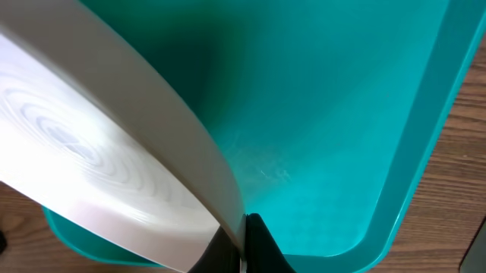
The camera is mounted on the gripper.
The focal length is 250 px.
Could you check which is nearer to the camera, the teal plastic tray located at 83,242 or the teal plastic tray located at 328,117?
The teal plastic tray located at 328,117
